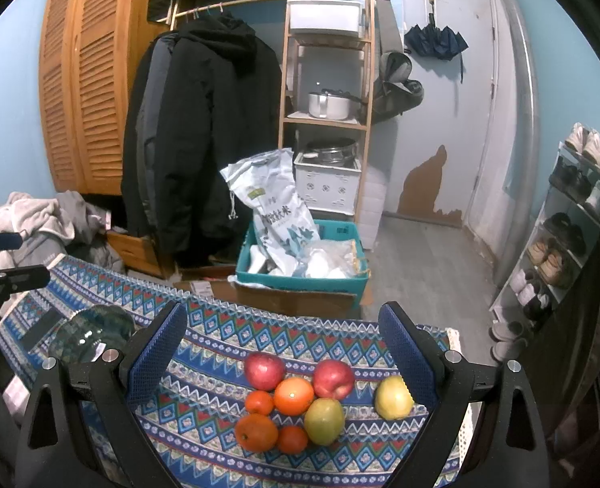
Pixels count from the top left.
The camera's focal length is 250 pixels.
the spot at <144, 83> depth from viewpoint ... 53.6cm
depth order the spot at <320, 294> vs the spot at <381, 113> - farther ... the spot at <381, 113>
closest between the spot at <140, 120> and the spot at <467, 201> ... the spot at <140, 120>
